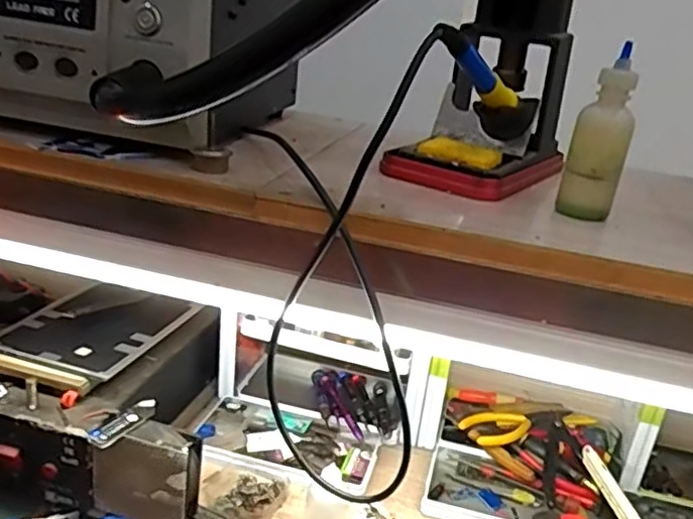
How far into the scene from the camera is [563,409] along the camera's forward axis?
71.3 cm

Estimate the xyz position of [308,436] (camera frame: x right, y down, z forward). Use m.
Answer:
(-0.040, 0.186, 0.679)

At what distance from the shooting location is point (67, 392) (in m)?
0.535

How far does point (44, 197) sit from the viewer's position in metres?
0.453

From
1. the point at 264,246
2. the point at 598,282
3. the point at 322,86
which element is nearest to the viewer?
the point at 598,282

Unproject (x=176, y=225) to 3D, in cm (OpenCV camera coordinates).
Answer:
(-11.0, -2.1, 43.3)

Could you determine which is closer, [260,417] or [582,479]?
[582,479]

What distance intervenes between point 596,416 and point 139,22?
584 mm

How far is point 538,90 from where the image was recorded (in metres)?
0.503

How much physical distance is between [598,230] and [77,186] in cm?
34.3

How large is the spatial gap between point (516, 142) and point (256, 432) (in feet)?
1.244

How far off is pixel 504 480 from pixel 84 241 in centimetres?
44.3

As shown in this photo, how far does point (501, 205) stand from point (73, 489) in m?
0.400

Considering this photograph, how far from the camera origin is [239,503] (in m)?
0.562

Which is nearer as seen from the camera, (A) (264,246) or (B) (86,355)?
(A) (264,246)

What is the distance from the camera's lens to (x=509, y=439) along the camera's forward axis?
64.9 centimetres

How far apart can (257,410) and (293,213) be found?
0.361m

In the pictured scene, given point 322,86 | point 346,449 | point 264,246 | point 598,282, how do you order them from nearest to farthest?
point 598,282 < point 264,246 < point 346,449 < point 322,86

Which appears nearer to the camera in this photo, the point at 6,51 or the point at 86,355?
the point at 6,51

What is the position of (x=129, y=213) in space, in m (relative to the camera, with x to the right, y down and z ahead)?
(-0.140, -0.029, 0.437)

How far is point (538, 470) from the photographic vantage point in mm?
627

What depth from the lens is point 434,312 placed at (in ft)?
1.329

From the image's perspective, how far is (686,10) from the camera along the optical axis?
1297mm
